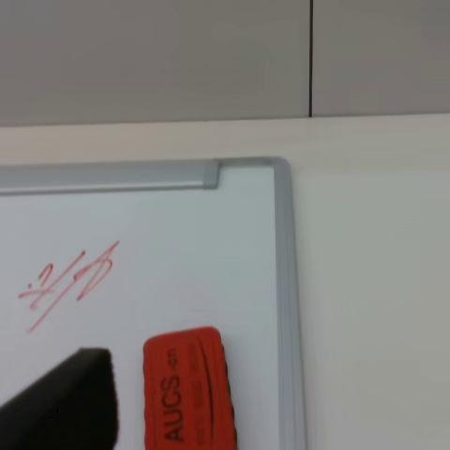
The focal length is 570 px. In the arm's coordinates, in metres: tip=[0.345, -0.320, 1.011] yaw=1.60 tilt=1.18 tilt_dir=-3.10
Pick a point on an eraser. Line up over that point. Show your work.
Eraser: pixel (188, 414)
Going straight down, the gripper lands: below the image
Offset right in the image ≈ -0.071 m
Offset up in the image ≈ 0.110 m
Image right, in the arm's axes = (cos(yaw), sin(yaw)) = (cos(1.60), sin(1.60)) = (-0.029, 1.000)
Image up, in the arm's axes = (-sin(yaw), cos(yaw)) = (-1.000, -0.029)
Move = offset right × image right + offset up × image up = -0.071 × (-0.029, 1.000) + 0.110 × (-1.000, -0.029) = (-0.108, -0.074) m
Target = tip + move = (0.345, -0.320) + (-0.108, -0.074) = (0.237, -0.394) m
Distance to move = √((-0.108)² + (-0.074)²) = 0.131 m
Already lined up (within 0.02 m)? 0.131 ≥ 0.02, so no
